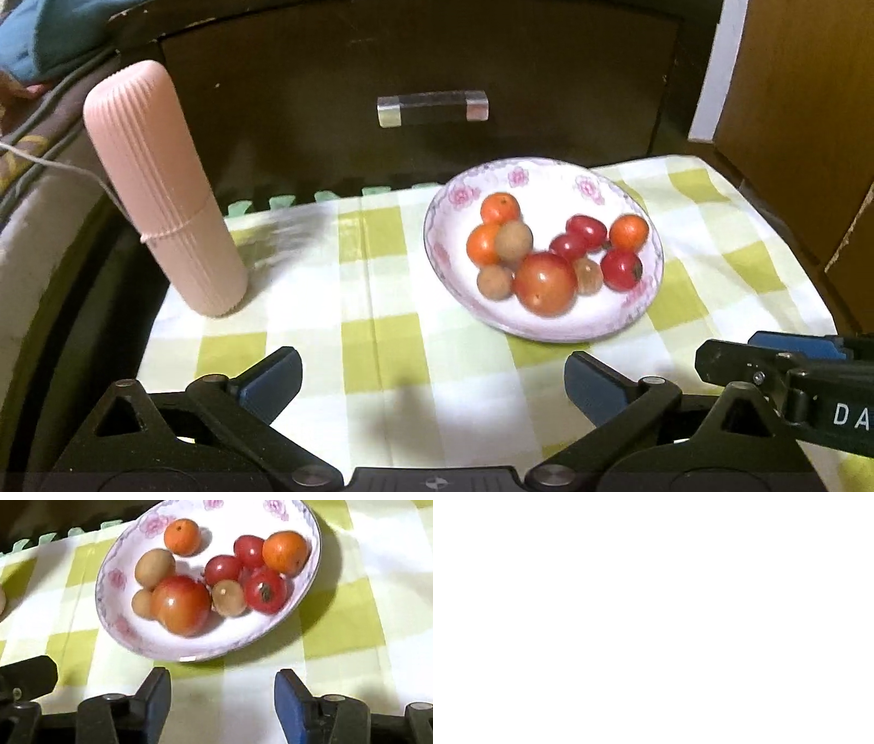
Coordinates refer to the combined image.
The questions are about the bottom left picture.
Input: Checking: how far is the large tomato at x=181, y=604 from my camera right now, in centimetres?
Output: 28.1 centimetres
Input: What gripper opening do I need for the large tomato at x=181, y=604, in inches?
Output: 1.8 inches
